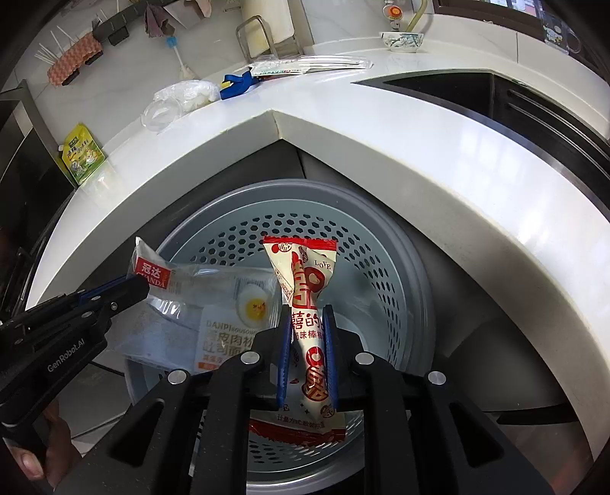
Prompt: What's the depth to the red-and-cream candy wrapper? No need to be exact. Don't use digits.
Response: Twelve centimetres.

